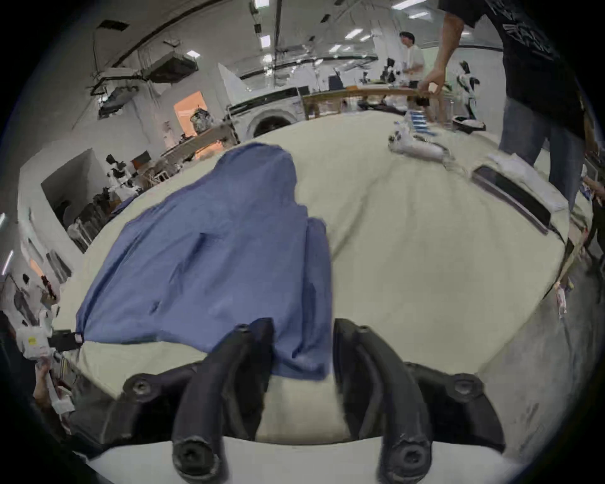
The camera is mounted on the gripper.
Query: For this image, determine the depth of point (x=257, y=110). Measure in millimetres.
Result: 1150
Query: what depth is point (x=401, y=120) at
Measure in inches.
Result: 23
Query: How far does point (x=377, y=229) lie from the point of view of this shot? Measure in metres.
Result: 0.18
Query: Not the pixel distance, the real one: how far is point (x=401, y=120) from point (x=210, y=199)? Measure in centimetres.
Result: 80
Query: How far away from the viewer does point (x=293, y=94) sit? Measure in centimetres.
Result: 111
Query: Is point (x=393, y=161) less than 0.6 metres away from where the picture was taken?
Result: Yes
